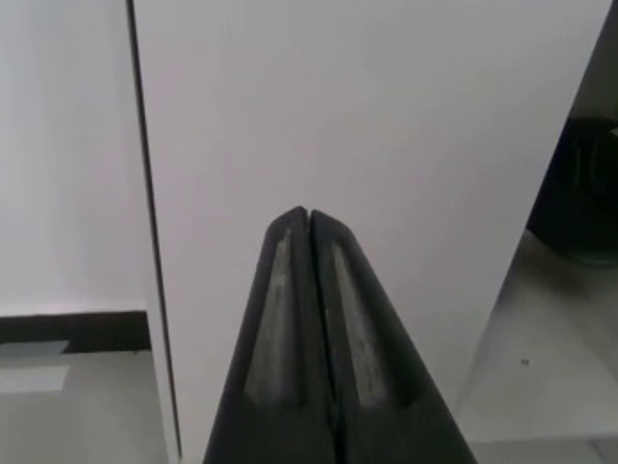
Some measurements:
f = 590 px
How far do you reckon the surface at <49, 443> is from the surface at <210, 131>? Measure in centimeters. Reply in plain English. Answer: As the crow flies, the surface at <49, 443> to the surface at <210, 131> is 64.0 centimeters.
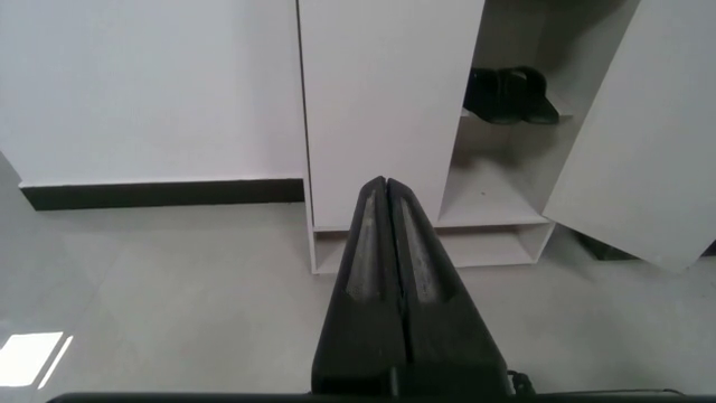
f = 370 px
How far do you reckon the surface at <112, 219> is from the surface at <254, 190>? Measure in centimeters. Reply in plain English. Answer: As the crow flies, the surface at <112, 219> to the surface at <254, 190> is 42.2 centimeters.
